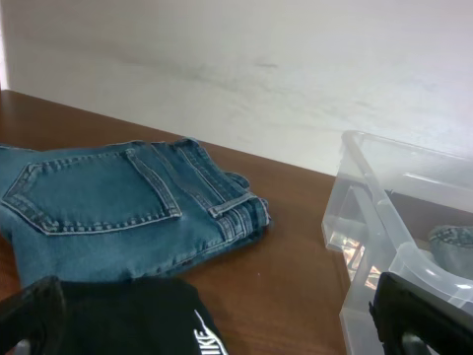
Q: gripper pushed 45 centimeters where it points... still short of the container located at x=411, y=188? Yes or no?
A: No.
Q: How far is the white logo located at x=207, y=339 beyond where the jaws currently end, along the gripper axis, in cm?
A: 9.0
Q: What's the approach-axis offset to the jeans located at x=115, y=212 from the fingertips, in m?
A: 0.193
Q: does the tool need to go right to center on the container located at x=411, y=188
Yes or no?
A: Yes.
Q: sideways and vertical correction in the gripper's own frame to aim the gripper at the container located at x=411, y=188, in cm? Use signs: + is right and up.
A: 25.2, -12.7
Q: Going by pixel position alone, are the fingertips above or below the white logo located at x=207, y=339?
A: Above.
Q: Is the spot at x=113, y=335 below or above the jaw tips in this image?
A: Below.
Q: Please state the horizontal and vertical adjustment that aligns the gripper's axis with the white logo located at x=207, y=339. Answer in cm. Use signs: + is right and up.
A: -1.1, -14.1
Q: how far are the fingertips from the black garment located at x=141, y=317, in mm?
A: 177
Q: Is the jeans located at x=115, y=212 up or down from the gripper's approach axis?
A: down
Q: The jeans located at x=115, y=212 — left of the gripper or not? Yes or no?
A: Yes.
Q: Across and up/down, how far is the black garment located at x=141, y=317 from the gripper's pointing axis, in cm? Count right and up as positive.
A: -6.2, -13.1
